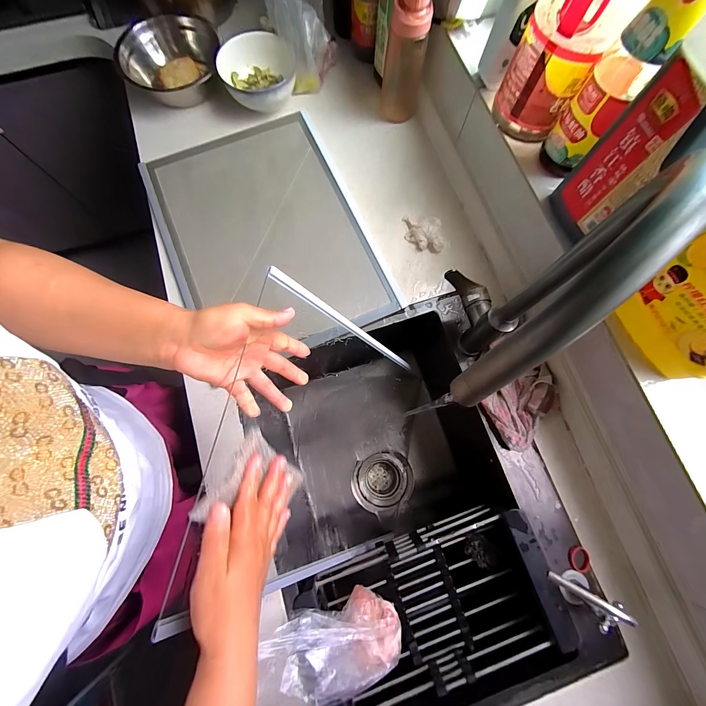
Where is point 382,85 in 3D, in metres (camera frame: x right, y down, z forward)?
(0.060, -0.552, 0.637)

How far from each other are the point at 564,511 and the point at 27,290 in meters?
0.721

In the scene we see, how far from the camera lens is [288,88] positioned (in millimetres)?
600

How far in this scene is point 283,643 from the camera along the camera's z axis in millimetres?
391

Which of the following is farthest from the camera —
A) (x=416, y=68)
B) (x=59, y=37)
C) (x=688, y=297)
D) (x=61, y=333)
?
(x=59, y=37)

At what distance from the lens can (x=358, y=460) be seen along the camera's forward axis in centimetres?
68.7

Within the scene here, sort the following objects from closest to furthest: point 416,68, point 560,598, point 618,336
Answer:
point 618,336, point 560,598, point 416,68

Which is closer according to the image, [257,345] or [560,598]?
[257,345]

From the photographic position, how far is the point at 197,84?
0.609 metres

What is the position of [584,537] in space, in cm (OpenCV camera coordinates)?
(36.2, 28.8, 48.1)

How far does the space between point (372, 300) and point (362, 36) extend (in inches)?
23.70

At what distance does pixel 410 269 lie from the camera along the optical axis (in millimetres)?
570

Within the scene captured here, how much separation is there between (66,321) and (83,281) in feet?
0.130

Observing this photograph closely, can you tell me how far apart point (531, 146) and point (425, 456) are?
2.297ft

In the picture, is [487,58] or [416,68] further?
[416,68]

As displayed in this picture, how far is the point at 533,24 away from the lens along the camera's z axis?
378mm

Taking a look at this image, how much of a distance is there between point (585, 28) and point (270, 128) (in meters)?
0.544

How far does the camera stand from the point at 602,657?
43.6 cm

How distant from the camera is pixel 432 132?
0.618 m

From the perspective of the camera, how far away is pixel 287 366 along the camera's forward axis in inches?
14.48

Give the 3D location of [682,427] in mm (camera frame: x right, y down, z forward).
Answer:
(425, 96, 398)

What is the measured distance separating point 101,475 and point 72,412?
2.10 inches
